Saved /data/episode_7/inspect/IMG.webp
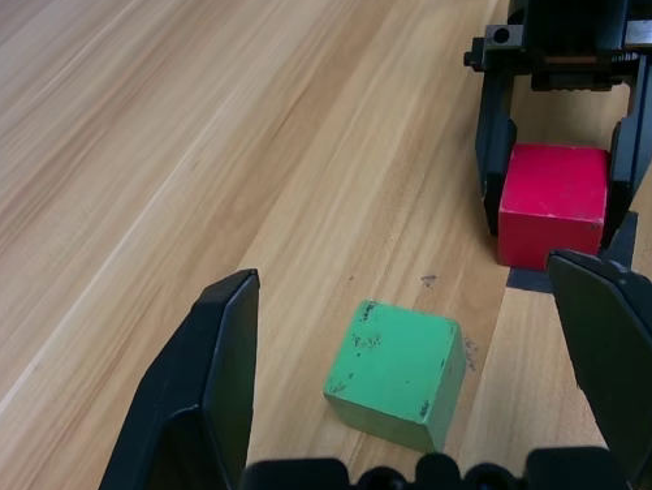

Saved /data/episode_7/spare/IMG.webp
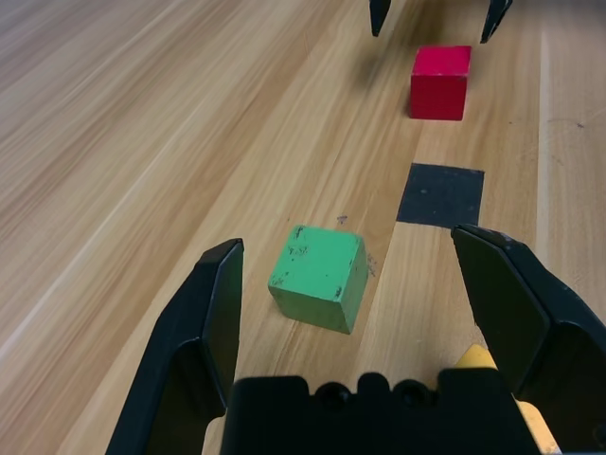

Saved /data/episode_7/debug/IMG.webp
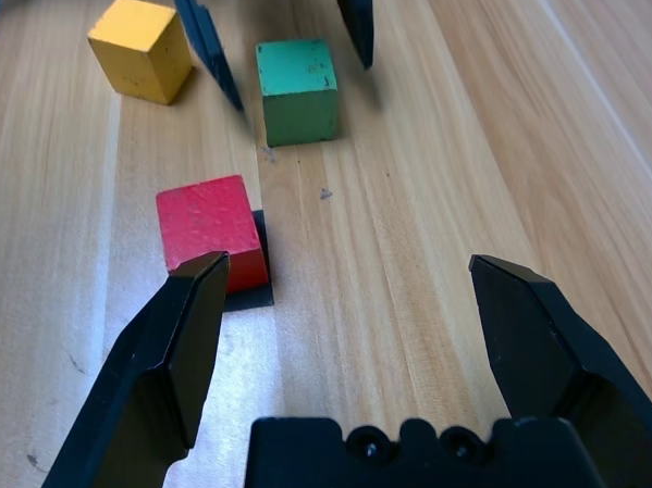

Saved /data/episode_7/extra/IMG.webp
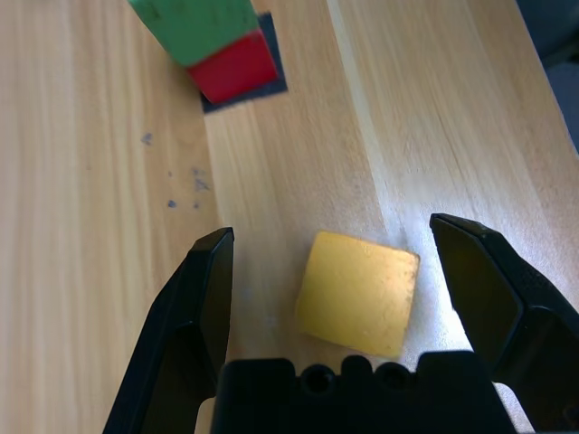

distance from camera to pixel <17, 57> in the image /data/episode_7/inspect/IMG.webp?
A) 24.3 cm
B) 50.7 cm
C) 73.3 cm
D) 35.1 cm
B
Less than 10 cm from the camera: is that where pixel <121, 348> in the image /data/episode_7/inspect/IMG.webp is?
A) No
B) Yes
A
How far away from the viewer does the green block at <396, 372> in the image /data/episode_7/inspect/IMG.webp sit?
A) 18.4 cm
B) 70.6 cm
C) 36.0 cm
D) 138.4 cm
A
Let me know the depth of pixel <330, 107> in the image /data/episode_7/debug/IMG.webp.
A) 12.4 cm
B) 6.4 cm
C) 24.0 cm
C
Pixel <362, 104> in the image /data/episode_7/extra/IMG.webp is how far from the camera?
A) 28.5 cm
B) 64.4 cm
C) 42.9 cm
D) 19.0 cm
D
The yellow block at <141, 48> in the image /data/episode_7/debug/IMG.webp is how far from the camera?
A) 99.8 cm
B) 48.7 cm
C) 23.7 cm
C
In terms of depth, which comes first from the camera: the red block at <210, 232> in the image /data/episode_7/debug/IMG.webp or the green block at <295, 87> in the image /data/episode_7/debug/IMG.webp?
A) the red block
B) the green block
A
